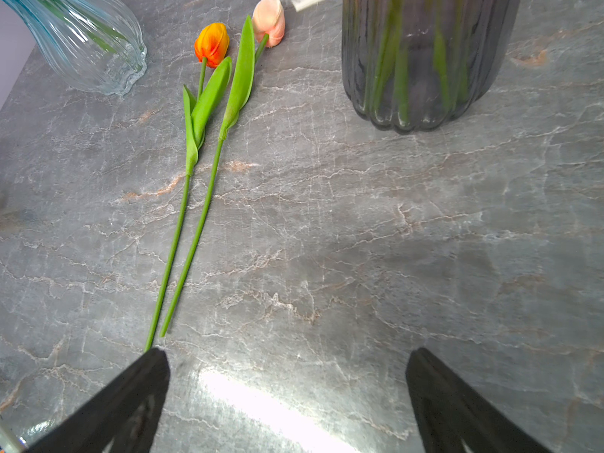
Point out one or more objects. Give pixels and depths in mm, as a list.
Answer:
- orange tulip [211,41]: 262 mm
- peach tulip [268,20]: 246 mm

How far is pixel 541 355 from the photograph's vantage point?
151 mm

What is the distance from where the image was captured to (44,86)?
1.335ft

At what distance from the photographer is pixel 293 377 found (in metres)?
0.18

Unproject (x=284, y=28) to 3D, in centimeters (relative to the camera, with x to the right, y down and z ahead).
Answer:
(-1.9, -19.3, 26.0)

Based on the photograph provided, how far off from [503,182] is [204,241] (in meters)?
0.23

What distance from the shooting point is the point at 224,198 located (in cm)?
23.7

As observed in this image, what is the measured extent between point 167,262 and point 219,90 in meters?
0.17

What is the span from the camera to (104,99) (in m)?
0.34

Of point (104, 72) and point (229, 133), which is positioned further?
point (104, 72)

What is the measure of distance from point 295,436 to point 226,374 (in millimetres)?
63

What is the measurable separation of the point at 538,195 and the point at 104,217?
393 mm

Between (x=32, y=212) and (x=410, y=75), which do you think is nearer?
(x=410, y=75)

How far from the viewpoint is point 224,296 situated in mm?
211

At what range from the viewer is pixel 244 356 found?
0.19 meters

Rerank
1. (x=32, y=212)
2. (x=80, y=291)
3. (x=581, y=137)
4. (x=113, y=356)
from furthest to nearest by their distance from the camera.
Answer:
1. (x=32, y=212)
2. (x=80, y=291)
3. (x=113, y=356)
4. (x=581, y=137)

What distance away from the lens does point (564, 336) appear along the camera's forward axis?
15.0 centimetres

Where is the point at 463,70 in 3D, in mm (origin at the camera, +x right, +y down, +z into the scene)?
(94, -85, 154)
